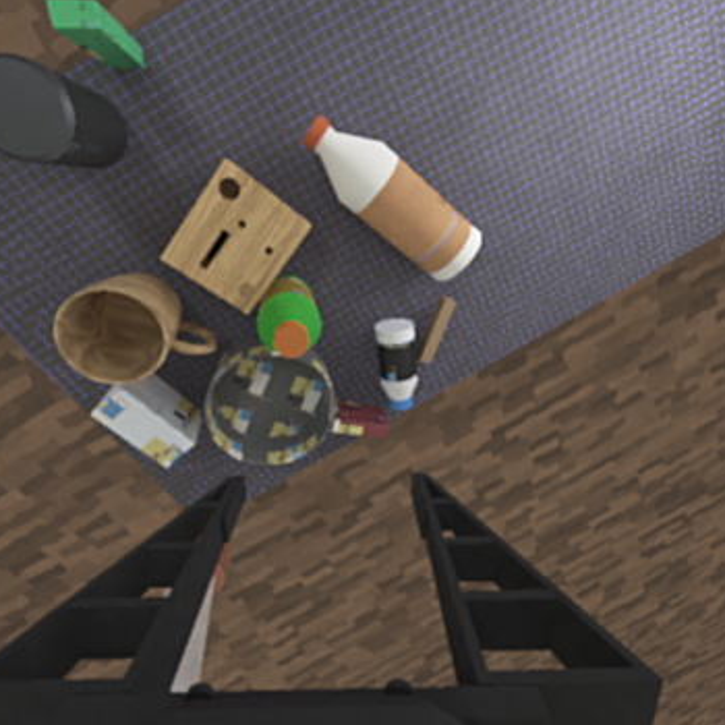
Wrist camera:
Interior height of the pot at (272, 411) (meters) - 0.053 m
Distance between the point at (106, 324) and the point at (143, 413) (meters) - 0.106 m
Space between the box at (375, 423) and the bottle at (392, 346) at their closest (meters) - 0.015 m
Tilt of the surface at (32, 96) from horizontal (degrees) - 0°
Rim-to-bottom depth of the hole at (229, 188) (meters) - 0.032 m
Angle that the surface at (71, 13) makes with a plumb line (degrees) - 90°
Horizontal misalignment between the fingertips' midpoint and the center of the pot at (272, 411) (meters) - 0.137 m
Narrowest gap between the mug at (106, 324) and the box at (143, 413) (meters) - 0.019 m
